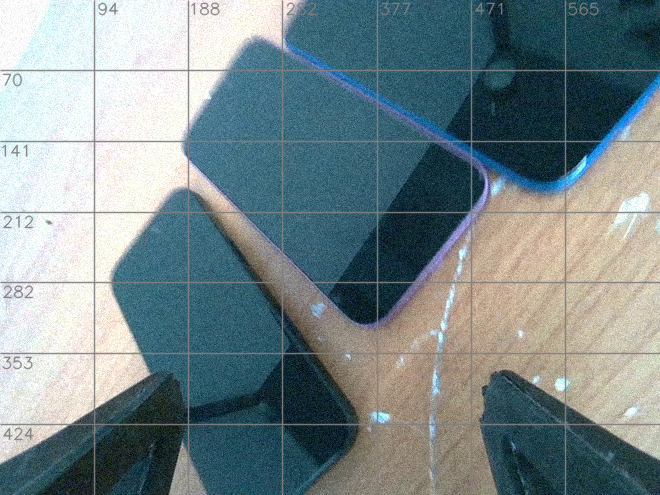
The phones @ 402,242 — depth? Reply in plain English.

Depth: 14.1 cm.

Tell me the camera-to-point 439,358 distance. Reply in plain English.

The depth is 13.4 cm.

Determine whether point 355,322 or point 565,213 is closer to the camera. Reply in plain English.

Closer: point 565,213

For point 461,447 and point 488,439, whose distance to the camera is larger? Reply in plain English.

Point 461,447 is farther.

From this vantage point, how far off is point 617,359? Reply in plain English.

Looks like 11.1 cm.

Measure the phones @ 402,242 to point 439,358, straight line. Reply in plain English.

approx 4.1 cm

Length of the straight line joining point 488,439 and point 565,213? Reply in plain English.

My estimate is 7.4 cm.

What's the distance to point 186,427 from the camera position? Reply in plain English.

It's roughly 17.0 cm from the lens.

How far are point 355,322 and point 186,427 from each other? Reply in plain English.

Estimated: 8.9 cm.

